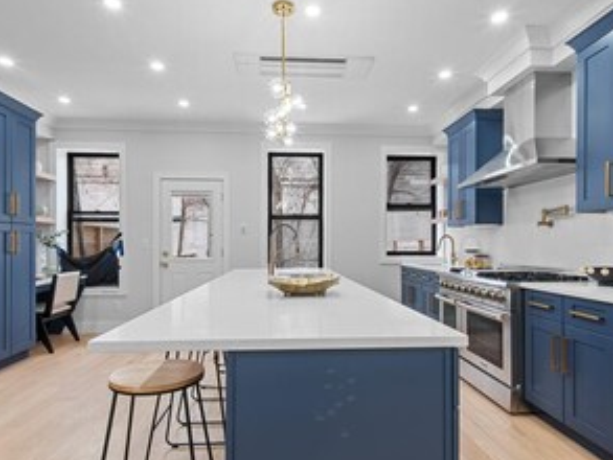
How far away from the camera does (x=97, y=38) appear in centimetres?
362

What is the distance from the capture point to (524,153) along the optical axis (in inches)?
138

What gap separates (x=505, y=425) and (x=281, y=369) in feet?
7.65

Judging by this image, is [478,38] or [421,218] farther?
[421,218]

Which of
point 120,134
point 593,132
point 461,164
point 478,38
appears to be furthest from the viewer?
point 120,134

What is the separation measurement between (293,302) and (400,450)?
0.82 m

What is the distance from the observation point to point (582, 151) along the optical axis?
3123 mm

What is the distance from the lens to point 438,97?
5.10 meters

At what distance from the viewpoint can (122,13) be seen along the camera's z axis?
3230 mm

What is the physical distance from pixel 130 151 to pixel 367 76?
10.9ft

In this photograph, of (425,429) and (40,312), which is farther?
(40,312)

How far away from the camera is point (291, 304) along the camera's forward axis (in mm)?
1880

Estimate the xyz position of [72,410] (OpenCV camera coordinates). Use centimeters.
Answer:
(-162, 126, 319)

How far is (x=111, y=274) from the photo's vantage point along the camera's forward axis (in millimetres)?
5956

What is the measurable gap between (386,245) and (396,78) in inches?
99.1

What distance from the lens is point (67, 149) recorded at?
20.0ft

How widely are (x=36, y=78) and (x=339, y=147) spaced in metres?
3.53

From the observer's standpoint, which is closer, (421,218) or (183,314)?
(183,314)

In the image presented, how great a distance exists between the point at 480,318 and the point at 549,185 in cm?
137

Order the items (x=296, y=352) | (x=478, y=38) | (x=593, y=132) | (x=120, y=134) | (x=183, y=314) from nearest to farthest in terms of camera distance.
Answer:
(x=296, y=352)
(x=183, y=314)
(x=593, y=132)
(x=478, y=38)
(x=120, y=134)

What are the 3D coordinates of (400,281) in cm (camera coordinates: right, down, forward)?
(121, 69, 605)

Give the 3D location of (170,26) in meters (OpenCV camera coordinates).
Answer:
(-0.97, -1.43, 3.41)

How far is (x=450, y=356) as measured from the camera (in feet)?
4.19
